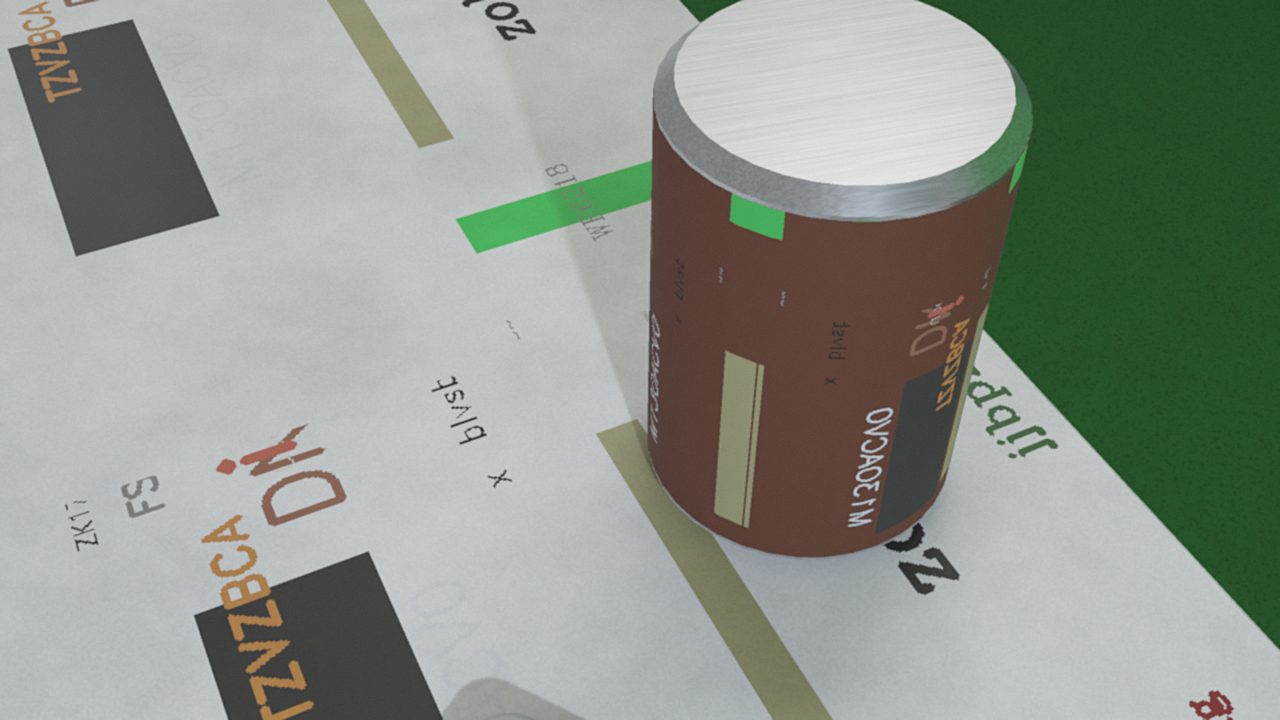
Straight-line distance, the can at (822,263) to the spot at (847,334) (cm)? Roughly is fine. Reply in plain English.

approx 2 centimetres

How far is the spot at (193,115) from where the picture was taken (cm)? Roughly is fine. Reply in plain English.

I'd say 46 centimetres.

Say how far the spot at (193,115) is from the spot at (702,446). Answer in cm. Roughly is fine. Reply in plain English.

23 centimetres

